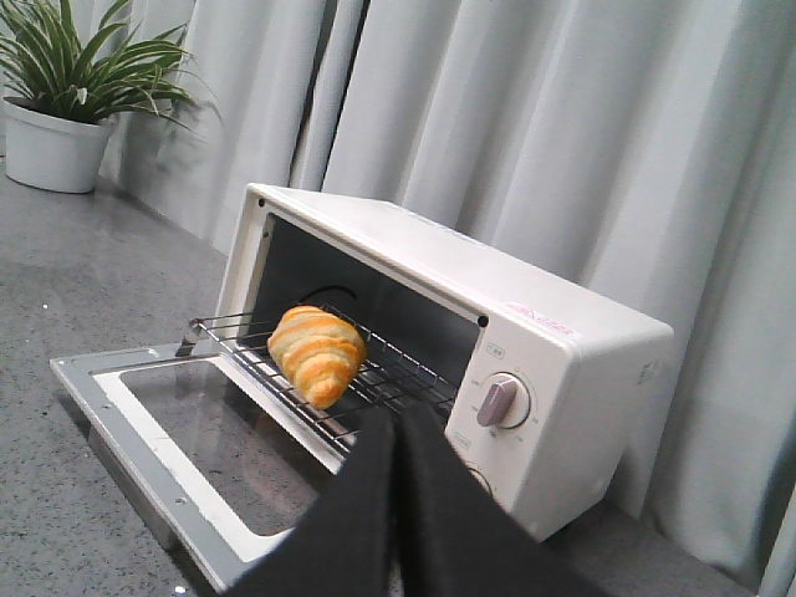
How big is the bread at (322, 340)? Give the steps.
Real size ≈ 7.1 cm
Edge pixels: (293, 385), (338, 317)
Apparent size = √((338 - 293)² + (385 - 317)²) = 82 px
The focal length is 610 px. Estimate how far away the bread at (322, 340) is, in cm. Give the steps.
Distance from the camera = focal length × real size / apparent size = 610 × 7.1 / 82 = 52.8 cm
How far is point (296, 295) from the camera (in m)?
0.654
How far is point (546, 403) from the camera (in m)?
0.388
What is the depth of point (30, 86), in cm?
104.3
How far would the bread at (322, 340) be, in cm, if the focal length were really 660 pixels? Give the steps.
Distance from the camera = focal length × real size / apparent size = 660 × 7.1 / 82 = 57.1 cm
